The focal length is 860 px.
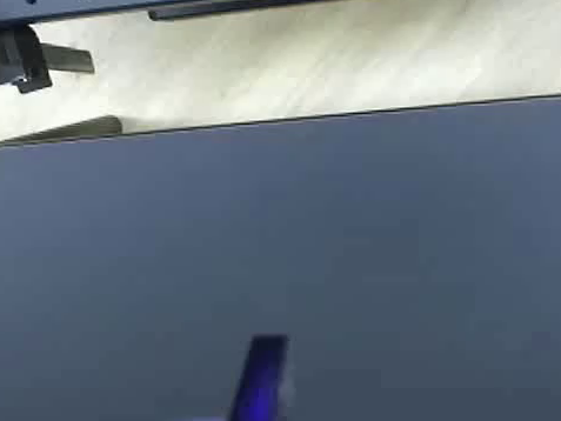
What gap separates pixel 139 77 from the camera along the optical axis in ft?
4.610

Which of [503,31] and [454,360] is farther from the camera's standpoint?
[503,31]

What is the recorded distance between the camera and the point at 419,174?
630mm

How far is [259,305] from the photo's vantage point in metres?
0.655

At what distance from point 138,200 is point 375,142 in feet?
0.588

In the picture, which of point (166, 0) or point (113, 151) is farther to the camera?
point (113, 151)

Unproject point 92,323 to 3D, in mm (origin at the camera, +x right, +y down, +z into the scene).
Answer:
(-141, 87, 666)

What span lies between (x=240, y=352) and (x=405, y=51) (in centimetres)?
82.1

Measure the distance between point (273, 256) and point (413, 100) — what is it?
0.791 m

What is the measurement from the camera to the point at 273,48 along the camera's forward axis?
4.526 ft

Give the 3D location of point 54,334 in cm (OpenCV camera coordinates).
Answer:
(-17.0, 9.5, 67.0)

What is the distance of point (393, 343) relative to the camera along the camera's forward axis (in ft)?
2.142

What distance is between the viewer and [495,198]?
24.77 inches

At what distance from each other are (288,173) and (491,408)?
242mm

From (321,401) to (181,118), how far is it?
32.77 inches

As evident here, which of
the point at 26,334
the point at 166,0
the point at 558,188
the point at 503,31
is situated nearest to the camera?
the point at 166,0

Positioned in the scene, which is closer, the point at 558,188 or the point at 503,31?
the point at 558,188

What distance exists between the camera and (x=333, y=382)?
0.661 m

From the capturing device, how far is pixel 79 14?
0.562 metres

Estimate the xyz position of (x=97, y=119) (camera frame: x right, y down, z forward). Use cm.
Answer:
(-27.3, -13.6, 135.2)

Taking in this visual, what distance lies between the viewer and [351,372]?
0.659 m

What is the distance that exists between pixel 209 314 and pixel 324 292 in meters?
0.088

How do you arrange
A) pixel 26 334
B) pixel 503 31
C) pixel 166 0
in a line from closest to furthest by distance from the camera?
pixel 166 0
pixel 26 334
pixel 503 31
